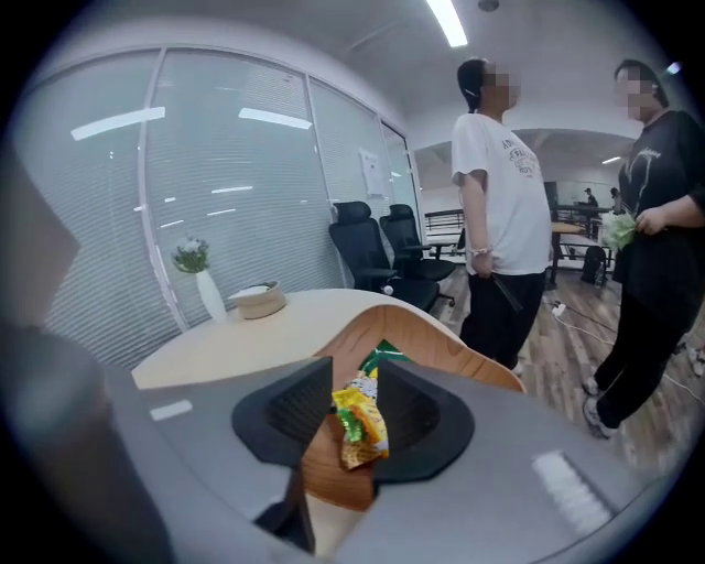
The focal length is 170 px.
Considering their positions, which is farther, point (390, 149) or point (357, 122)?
point (390, 149)

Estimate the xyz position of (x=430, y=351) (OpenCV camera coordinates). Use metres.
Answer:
(0.107, 0.106, 0.214)

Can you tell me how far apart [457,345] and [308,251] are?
1.05 m

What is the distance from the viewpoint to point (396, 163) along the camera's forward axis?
7.035 feet

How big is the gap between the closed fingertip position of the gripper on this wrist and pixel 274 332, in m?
0.41

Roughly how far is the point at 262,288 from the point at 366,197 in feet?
4.47

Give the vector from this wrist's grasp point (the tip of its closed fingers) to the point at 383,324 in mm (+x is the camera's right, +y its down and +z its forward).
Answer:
(54, 23, 154)

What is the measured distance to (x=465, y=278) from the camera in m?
2.25

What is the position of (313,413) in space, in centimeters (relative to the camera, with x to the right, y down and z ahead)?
(-2.4, 7.9, 8.0)

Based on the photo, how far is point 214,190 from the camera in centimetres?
62.4

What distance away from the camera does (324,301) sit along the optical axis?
580 millimetres

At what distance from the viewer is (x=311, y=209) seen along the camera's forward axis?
1.09m

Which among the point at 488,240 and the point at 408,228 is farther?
the point at 408,228

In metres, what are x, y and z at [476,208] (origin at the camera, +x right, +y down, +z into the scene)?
(0.409, -0.231, 0.464)

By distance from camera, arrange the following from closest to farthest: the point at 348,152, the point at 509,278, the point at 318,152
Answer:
the point at 509,278 → the point at 318,152 → the point at 348,152

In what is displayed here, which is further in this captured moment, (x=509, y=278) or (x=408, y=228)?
(x=408, y=228)

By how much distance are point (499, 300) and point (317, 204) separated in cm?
118.9

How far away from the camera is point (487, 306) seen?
0.56 meters

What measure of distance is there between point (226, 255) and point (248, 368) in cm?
66.1

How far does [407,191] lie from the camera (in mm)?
2432

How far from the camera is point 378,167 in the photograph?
5.559ft

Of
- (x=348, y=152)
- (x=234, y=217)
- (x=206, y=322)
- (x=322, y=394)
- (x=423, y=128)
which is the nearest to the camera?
(x=322, y=394)

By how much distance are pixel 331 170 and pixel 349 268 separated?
79.8 cm

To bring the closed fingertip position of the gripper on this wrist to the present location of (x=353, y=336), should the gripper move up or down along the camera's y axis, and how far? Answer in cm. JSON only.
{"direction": "down", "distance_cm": 4.1}

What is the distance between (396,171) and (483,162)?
2.08 metres

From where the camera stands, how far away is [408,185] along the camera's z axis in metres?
2.48

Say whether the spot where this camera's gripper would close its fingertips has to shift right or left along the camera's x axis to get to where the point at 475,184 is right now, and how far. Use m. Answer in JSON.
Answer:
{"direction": "right", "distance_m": 0.411}
